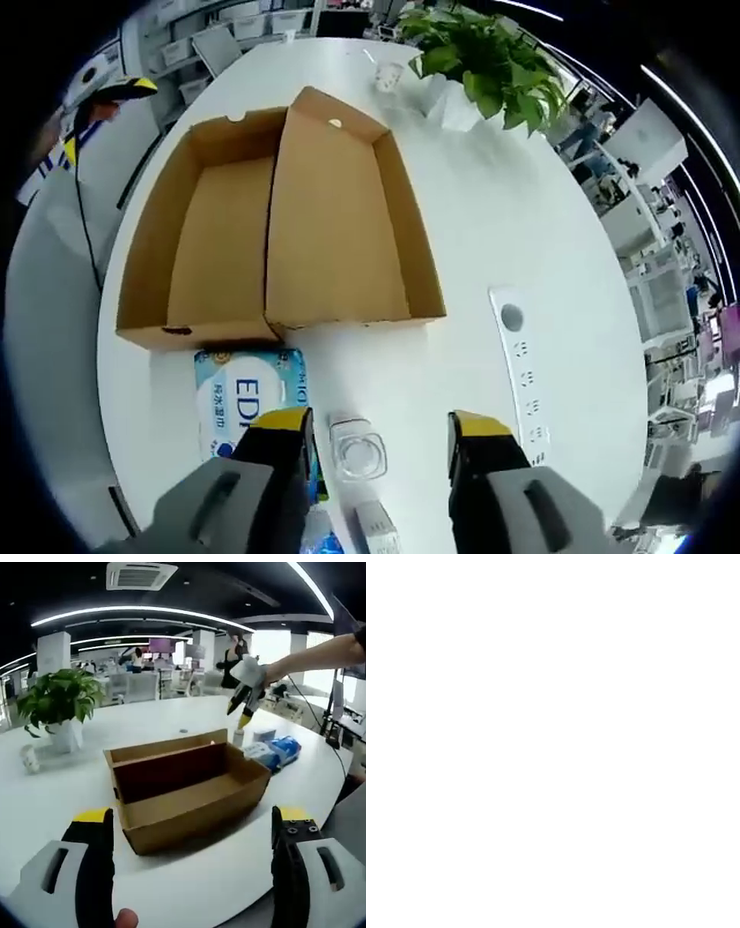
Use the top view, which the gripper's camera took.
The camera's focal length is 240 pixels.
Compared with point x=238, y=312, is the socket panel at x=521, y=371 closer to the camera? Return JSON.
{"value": false}
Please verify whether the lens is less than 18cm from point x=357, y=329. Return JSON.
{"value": false}
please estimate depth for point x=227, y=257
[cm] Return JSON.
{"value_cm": 24.1}
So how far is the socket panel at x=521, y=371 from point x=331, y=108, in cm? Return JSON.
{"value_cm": 44.5}
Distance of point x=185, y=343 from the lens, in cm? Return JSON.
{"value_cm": 16.8}
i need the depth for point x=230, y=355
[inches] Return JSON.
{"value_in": 6.4}
